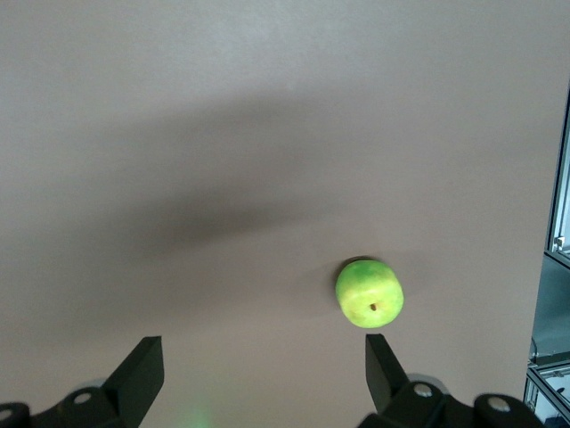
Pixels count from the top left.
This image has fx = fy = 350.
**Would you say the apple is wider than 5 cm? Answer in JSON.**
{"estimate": true}

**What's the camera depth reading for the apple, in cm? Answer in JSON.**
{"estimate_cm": 40.9}

